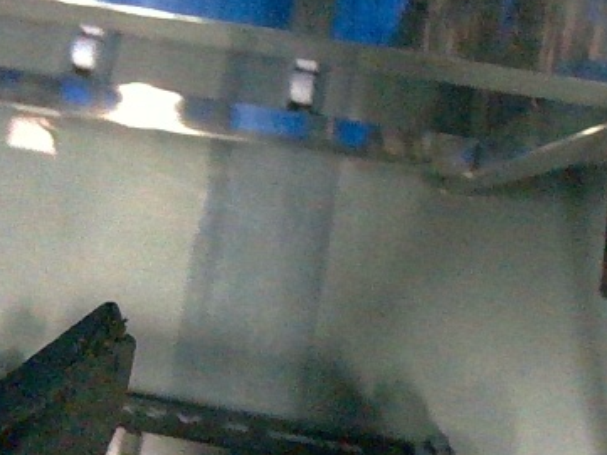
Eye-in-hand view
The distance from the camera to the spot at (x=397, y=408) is 83.2 centimetres.
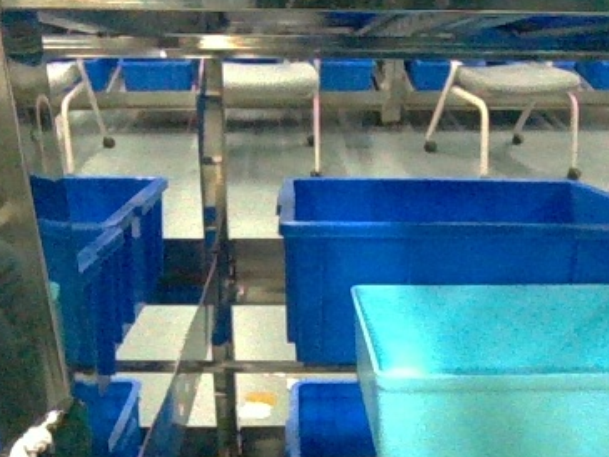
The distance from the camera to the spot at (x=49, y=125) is 26.9 centimetres.
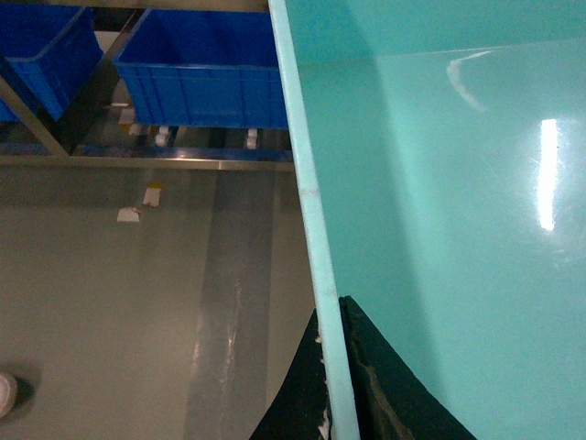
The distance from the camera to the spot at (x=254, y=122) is 96.3 centimetres.
